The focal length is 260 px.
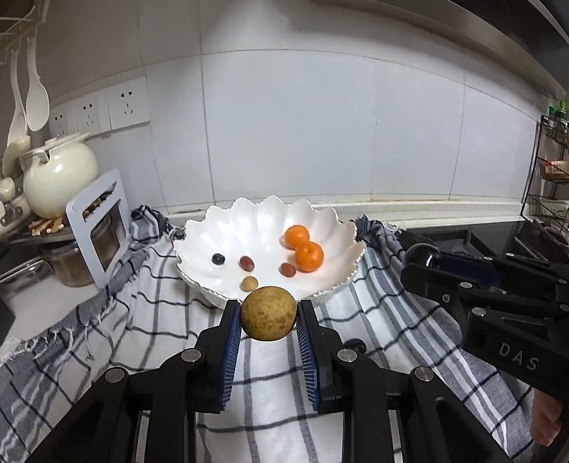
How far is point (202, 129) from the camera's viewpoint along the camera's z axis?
1.422 feet

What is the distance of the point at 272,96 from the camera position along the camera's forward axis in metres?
0.422

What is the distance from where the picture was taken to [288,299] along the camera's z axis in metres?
0.113

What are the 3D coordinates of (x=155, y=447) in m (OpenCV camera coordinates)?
(-0.028, 0.049, 0.037)

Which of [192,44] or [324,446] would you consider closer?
[324,446]

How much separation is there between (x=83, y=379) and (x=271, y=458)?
24.3cm

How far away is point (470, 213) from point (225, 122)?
67.2 cm

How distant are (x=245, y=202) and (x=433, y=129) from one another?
0.456 metres

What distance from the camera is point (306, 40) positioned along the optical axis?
14.69 inches

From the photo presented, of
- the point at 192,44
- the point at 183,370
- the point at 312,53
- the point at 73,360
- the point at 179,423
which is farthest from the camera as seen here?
the point at 312,53

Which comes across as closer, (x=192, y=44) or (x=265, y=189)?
(x=192, y=44)

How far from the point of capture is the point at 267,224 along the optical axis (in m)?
0.492

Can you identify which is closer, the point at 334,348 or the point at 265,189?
the point at 334,348

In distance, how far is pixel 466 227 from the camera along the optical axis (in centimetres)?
54.6

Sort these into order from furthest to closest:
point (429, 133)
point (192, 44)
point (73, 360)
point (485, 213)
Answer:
point (485, 213) → point (429, 133) → point (192, 44) → point (73, 360)

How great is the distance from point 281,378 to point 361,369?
216 mm

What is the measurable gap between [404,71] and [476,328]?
53.0 cm

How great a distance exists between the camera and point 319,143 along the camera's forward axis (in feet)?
1.573

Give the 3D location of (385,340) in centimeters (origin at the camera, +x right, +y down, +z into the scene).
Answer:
(13.1, 13.7, 29.0)

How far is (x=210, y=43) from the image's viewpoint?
13.85 inches

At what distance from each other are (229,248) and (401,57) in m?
0.514

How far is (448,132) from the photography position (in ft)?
1.618

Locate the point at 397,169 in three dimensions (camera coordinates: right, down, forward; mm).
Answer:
(253, -139, 528)
